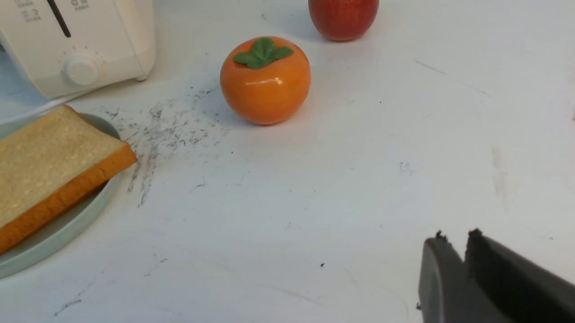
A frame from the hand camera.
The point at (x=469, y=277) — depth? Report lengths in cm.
9.6 cm

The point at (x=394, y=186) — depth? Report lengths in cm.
29.7 cm

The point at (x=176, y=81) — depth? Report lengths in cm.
45.5 cm

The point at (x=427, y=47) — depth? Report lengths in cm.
44.0 cm

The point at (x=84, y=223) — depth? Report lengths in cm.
29.6 cm

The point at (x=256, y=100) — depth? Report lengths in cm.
33.8 cm

